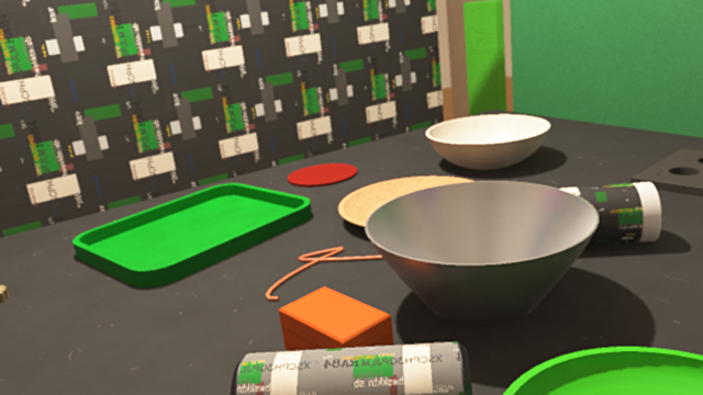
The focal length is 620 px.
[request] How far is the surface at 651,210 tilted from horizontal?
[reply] 65 degrees.
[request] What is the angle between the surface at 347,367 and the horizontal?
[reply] 19 degrees.
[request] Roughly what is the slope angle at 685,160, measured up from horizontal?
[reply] 0 degrees.
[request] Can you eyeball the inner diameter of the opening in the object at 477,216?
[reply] 0.171 meters.
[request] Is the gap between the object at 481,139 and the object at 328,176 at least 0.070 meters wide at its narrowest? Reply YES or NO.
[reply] YES.
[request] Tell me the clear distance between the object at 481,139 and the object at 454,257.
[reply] 0.228 meters.
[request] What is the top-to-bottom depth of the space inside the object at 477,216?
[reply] 0.069 meters.
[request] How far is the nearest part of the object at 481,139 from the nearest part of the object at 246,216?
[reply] 0.195 meters.
